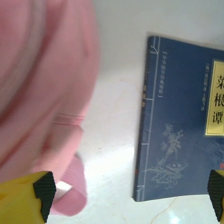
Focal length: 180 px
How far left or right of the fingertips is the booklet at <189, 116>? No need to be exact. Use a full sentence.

The sideways correction needed to align the end effector with the booklet at <189, 116> is 7 cm to the right.

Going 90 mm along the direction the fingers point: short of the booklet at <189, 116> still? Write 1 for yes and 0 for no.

1

